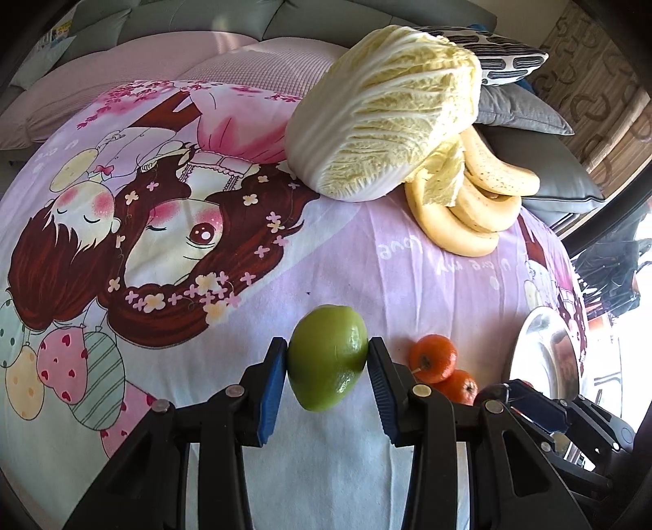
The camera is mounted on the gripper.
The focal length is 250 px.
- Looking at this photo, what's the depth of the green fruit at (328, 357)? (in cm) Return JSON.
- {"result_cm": 10.5}
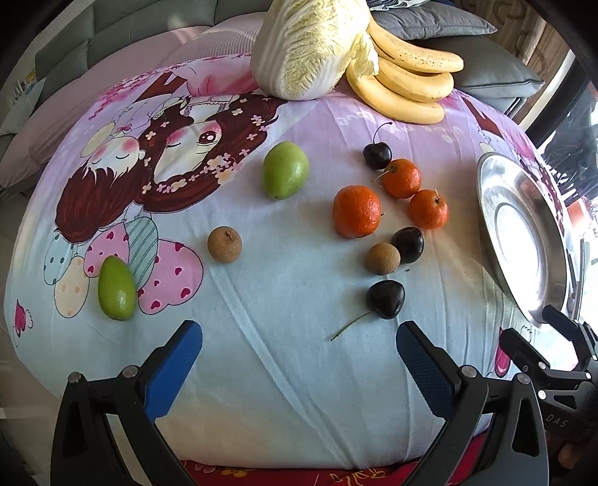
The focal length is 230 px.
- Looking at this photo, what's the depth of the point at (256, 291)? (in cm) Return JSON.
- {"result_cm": 16.2}
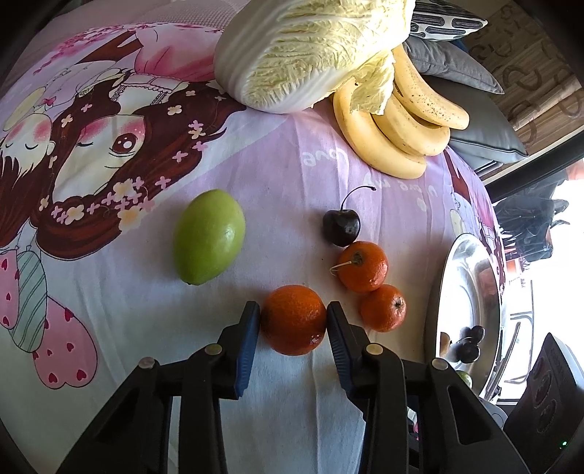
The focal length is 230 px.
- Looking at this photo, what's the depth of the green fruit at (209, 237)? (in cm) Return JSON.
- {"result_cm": 10.6}
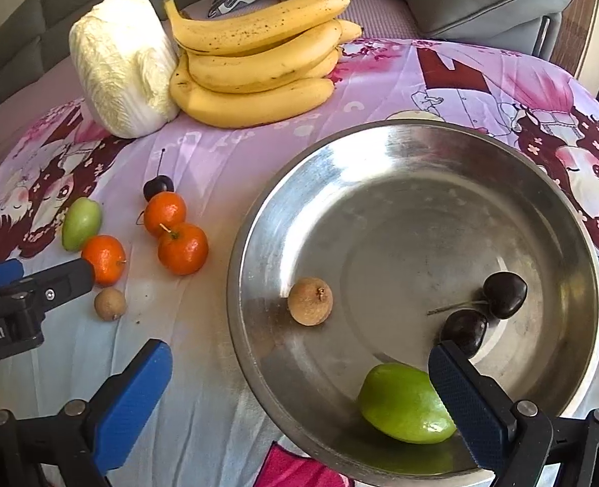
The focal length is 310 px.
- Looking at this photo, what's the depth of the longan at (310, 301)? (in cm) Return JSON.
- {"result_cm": 16.6}
